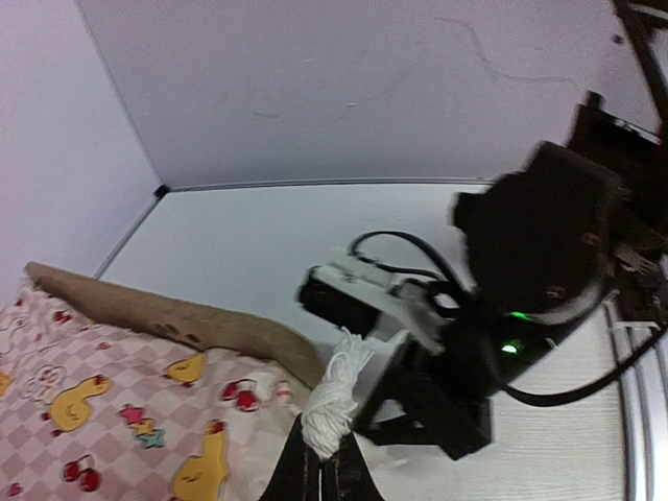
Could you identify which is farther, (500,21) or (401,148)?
(401,148)

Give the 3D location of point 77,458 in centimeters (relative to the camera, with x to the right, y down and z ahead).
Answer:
(-12.5, 10.8, 12.7)

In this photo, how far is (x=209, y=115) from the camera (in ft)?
1.854

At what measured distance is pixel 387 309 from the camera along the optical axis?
0.643 feet

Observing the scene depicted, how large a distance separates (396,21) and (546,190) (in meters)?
0.381

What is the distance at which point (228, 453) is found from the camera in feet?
0.477

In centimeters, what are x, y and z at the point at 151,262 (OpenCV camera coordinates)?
(-26.8, 2.7, 50.7)

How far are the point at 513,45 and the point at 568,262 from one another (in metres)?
0.397

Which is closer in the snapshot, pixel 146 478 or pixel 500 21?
pixel 146 478

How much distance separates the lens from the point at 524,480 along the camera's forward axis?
0.663ft

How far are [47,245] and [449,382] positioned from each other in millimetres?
602

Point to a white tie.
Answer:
[336, 403]

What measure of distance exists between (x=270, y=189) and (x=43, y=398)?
46.2cm

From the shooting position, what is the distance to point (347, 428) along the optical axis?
0.268 feet

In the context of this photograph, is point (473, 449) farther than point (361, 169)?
No

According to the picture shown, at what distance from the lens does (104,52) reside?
1.676 ft

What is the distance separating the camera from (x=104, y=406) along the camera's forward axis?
0.162 meters

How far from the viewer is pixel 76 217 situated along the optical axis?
1.705 feet
